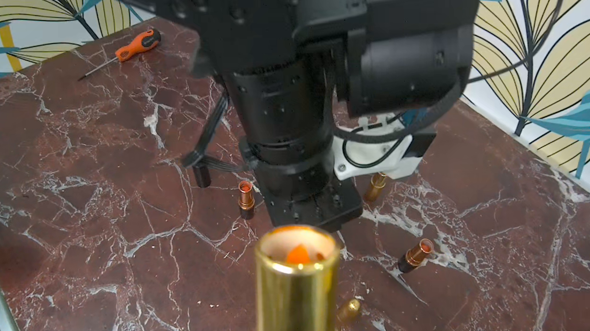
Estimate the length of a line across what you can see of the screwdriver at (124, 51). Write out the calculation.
Actual span ~ 13.9 cm
Opposite edges: (86, 72), (160, 34)
Apparent span = sqrt((160 - 86)**2 + (72 - 34)**2) = 83 px
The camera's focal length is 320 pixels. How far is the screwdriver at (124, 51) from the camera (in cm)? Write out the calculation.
Distance = focal length * actual span / apparent span = 320 * 13.9 / 83 = 53.6 cm
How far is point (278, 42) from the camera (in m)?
0.13
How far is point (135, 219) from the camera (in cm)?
41.7
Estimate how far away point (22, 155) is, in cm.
45.0
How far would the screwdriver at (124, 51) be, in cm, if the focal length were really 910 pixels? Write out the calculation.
Distance = focal length * actual span / apparent span = 910 * 13.9 / 83 = 152.4 cm
